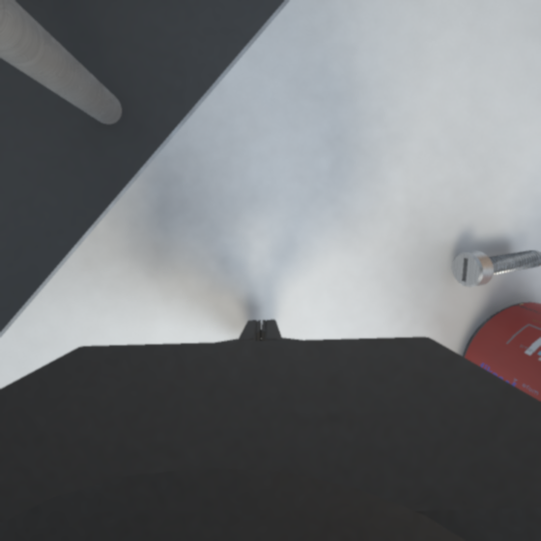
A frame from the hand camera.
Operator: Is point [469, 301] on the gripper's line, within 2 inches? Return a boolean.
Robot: False
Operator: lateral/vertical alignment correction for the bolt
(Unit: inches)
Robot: Right 4.3 inches / up 1.4 inches
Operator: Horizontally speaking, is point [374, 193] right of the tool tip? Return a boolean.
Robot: True
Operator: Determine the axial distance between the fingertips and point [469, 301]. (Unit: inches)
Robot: 1.1 inches
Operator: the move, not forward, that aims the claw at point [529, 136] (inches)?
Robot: Right 5.5 inches / up 4.0 inches
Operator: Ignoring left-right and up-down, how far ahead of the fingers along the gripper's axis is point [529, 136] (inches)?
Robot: 0.6 inches
